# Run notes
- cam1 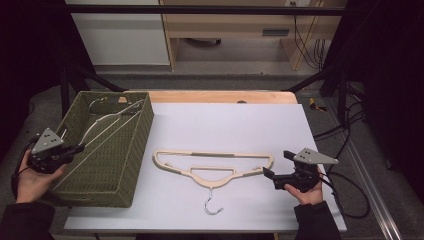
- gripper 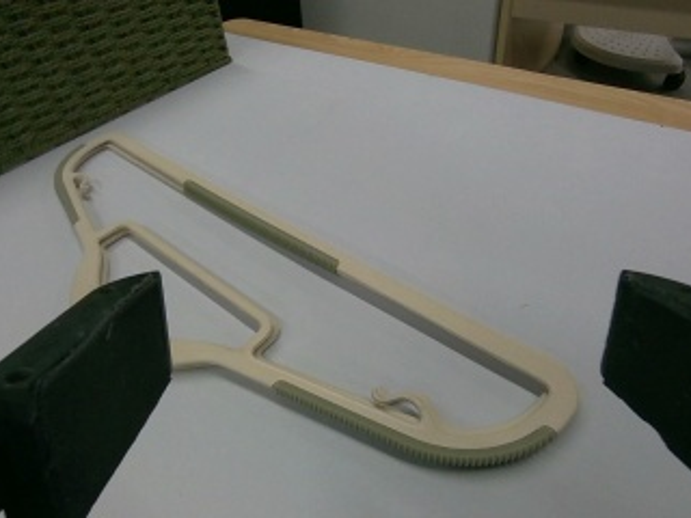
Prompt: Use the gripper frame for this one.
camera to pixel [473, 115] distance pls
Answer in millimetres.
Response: 390

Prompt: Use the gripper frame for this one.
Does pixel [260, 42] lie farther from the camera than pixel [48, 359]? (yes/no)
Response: yes

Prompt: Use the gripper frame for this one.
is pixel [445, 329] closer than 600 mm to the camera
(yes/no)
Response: yes

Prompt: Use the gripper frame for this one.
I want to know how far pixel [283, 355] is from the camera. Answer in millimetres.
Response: 237

